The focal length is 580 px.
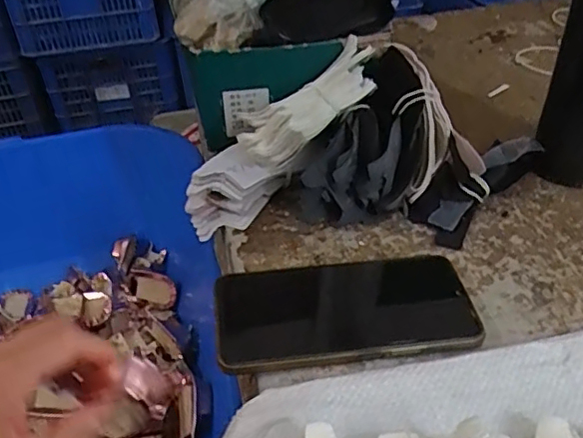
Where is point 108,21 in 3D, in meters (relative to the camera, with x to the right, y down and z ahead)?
(-0.605, -0.651, 1.921)

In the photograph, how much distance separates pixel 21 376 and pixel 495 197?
0.368 meters

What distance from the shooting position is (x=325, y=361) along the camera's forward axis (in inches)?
13.61

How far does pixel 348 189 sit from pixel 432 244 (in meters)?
0.075

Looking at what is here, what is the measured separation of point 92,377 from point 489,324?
0.793ft

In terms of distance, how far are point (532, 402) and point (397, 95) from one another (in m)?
0.253

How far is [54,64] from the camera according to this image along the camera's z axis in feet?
5.633

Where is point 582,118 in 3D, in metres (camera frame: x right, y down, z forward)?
(0.230, -0.079, 0.459)

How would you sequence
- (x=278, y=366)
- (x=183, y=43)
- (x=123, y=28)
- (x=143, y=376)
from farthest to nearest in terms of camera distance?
(x=123, y=28) → (x=183, y=43) → (x=278, y=366) → (x=143, y=376)

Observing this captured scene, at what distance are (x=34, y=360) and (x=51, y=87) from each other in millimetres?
1719

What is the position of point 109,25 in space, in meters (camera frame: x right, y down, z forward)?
(-0.605, -0.641, 1.932)

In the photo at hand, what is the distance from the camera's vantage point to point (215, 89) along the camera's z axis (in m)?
0.514

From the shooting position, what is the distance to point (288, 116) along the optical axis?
0.440 metres

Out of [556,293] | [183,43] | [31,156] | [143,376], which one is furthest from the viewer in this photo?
[31,156]

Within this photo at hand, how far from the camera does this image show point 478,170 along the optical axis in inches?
18.38

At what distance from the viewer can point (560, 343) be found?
0.354 metres

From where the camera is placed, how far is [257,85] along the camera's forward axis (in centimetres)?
50.5

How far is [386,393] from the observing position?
327 mm

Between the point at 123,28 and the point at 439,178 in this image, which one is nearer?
the point at 439,178

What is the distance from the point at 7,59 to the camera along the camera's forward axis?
1.636m

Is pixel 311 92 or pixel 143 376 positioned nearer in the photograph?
pixel 143 376

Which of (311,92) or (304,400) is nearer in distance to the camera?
(304,400)

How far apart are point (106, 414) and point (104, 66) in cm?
176.3
